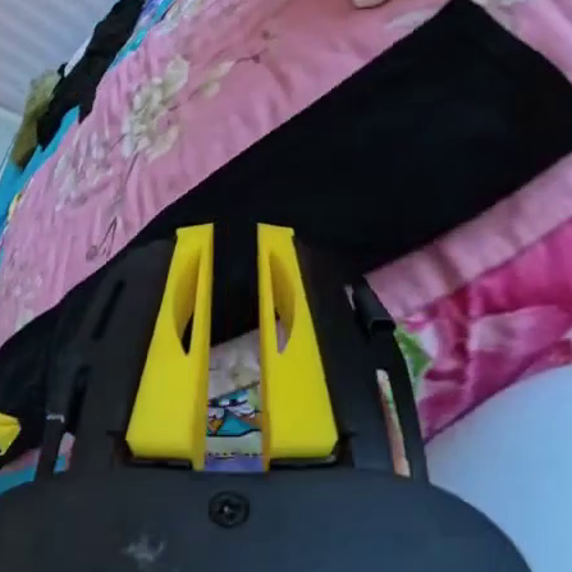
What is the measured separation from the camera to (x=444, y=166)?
0.653 ft

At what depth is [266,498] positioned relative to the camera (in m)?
0.051

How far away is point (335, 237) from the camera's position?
228 mm

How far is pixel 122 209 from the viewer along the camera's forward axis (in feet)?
1.446

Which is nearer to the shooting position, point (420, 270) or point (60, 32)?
point (420, 270)

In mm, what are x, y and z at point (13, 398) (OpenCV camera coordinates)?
(-397, 187, 428)

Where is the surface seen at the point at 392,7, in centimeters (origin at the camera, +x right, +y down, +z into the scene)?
(10.4, -23.9, 24.8)

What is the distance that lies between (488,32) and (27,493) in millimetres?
302

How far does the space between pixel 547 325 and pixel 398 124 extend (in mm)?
154

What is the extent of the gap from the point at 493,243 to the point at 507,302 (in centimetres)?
3.4

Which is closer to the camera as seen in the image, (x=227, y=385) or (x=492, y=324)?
(x=492, y=324)

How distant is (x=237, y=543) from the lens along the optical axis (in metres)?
0.046

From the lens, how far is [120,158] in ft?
1.699

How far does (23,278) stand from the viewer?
25.29 inches

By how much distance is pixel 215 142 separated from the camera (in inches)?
13.49

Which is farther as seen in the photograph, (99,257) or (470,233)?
(99,257)

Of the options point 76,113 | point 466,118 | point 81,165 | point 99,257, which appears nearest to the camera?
point 466,118

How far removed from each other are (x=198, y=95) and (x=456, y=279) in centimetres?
37.5

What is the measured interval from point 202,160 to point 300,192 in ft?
0.491

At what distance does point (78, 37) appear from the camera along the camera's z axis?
1.483 m

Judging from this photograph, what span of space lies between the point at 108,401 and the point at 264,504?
0.120ft

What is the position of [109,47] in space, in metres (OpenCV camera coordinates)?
(-0.546, -0.742, 0.865)

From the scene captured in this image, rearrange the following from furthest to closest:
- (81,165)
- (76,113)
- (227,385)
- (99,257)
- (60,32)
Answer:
(60,32) > (76,113) > (81,165) > (99,257) > (227,385)
